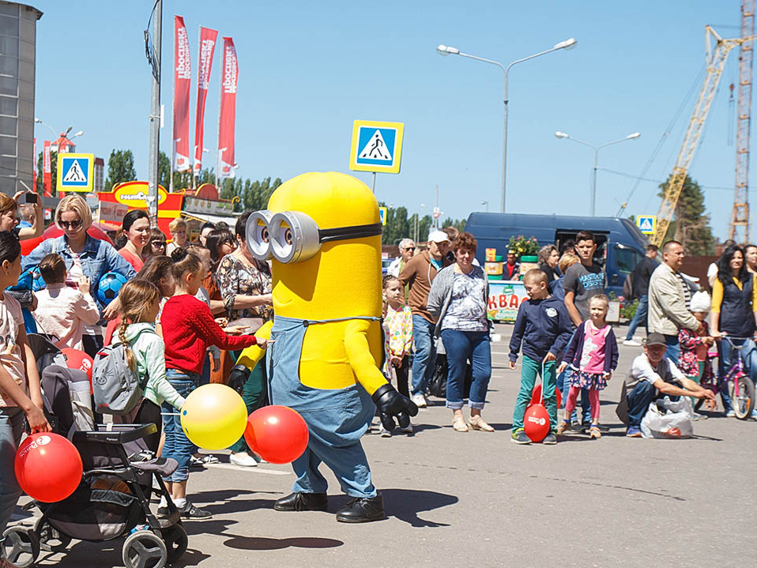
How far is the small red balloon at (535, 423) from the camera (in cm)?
937.5
